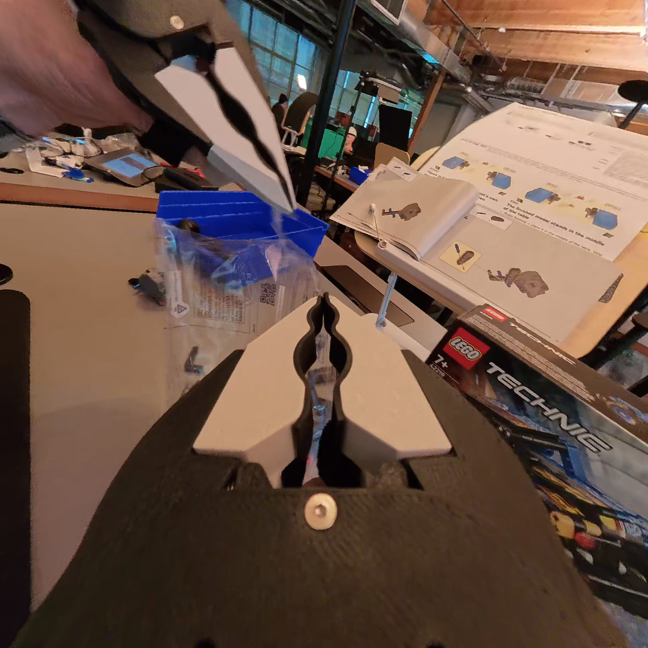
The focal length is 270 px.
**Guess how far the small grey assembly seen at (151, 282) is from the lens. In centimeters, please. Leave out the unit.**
39.3

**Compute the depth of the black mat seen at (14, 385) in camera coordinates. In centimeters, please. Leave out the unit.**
25.6

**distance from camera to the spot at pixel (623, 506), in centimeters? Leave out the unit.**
19.0

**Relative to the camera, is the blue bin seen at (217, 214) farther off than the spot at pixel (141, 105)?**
yes

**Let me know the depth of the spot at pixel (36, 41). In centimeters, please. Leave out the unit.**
15.0

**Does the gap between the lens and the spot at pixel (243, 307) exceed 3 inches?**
yes

